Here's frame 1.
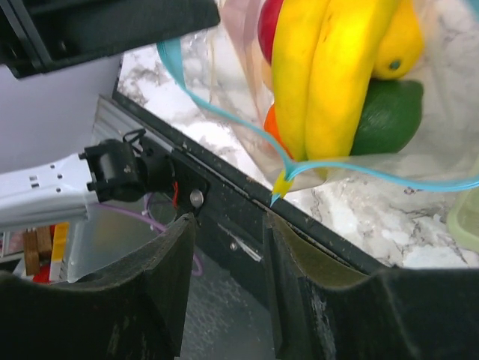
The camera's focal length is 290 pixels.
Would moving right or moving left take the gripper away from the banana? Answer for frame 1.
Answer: Left
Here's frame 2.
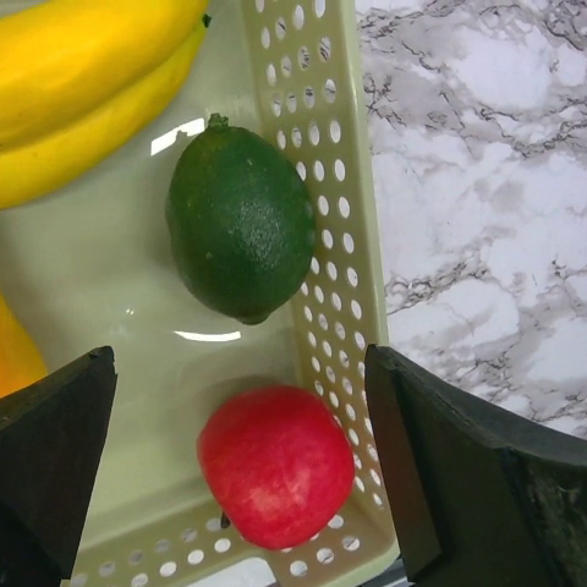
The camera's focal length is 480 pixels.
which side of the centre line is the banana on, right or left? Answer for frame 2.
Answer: Left
